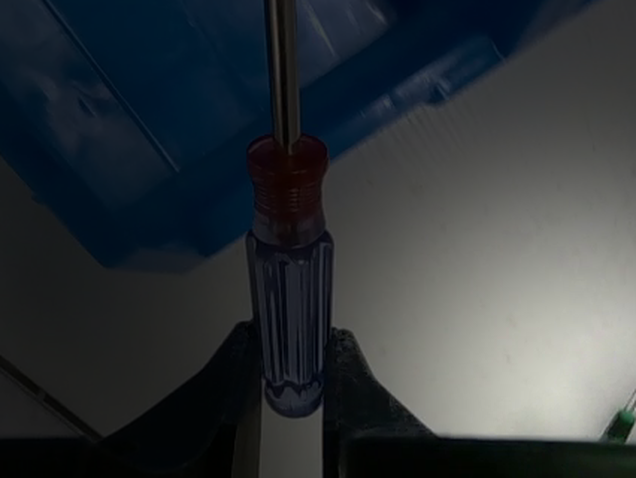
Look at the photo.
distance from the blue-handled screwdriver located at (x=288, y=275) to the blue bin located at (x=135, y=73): 0.15 metres
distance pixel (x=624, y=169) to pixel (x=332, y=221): 0.16 metres
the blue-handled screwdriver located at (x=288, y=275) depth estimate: 0.12 metres
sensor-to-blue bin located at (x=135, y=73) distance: 0.24 metres
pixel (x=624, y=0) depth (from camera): 0.27 metres
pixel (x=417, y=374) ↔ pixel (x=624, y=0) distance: 0.21 metres
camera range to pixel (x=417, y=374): 0.33 metres
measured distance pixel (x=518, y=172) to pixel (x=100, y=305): 0.21 metres
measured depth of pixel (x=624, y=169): 0.31 metres
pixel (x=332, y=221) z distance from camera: 0.28 metres
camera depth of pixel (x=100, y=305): 0.27 metres
